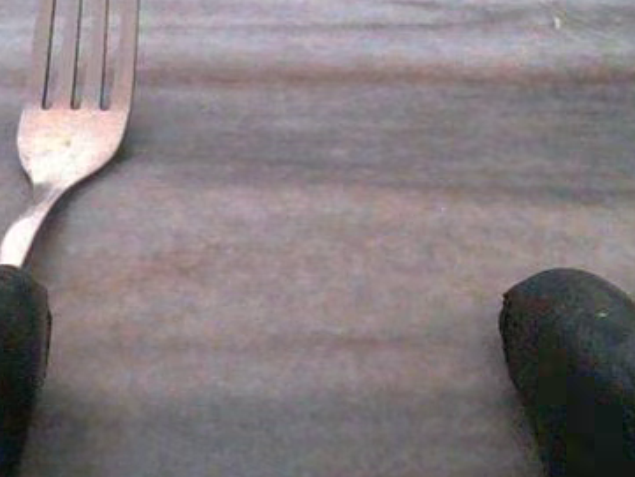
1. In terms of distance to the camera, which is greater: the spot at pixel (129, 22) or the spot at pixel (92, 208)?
The spot at pixel (129, 22)
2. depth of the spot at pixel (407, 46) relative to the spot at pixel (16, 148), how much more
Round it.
3 cm
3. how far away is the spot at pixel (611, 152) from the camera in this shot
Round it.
13 cm
